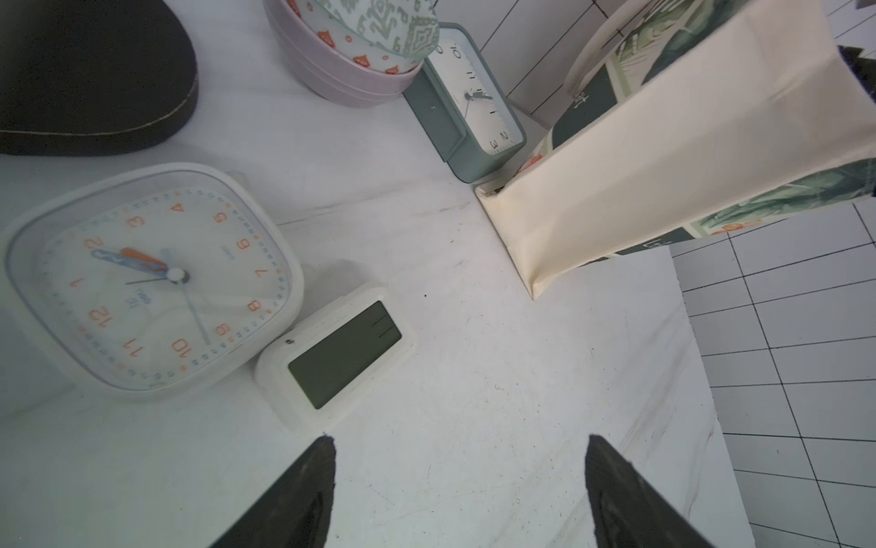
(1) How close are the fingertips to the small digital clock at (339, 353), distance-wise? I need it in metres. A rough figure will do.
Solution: 0.11 m.
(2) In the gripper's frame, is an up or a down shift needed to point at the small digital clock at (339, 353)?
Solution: Down.
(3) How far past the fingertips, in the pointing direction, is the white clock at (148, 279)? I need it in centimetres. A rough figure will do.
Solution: 6 cm.
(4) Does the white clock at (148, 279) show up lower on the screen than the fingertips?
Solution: No.
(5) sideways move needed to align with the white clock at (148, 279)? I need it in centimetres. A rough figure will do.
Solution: 14 cm to the left.
